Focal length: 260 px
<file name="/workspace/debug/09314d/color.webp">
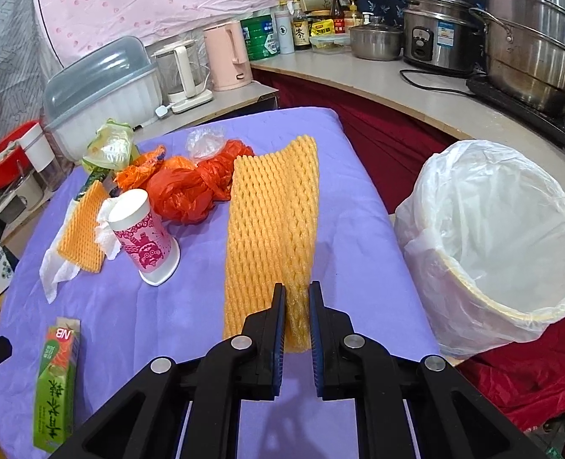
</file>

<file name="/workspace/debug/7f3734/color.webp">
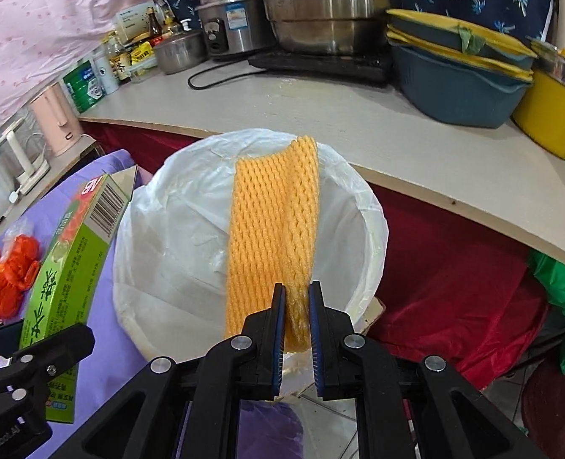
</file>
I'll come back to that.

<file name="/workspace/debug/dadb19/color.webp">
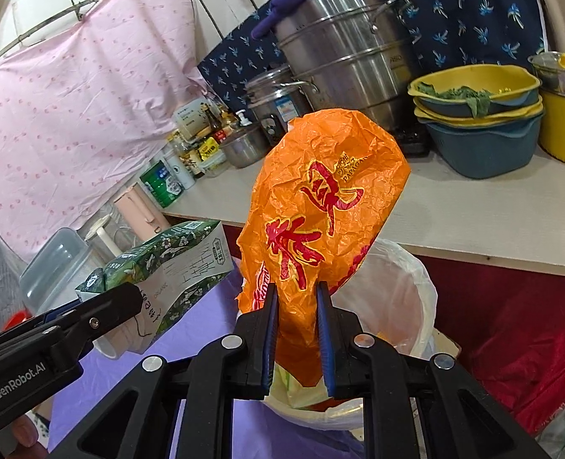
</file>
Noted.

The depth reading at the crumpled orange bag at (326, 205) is one hundred twenty-four millimetres.
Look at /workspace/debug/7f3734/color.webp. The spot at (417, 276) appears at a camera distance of four hundred thirty-six millimetres.
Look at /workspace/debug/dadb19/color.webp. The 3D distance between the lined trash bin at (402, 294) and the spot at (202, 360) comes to three hundred twenty-seven millimetres.
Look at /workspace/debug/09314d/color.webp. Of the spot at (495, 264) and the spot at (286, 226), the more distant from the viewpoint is the spot at (495, 264).
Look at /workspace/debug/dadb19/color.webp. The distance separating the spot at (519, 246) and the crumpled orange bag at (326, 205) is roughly two hundred sixty-two millimetres.
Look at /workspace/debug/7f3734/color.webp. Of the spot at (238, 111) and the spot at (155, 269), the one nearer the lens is the spot at (155, 269).
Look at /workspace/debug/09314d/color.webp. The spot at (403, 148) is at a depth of five hundred forty-six millimetres.
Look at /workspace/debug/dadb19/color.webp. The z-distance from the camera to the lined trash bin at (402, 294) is three hundred thirty millimetres.
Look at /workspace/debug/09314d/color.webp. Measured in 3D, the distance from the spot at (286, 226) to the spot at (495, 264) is four hundred twenty-nine millimetres.
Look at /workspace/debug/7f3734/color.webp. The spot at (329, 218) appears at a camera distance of two hundred eighty-five millimetres.
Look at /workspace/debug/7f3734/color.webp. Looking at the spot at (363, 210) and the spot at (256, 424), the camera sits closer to the spot at (363, 210).
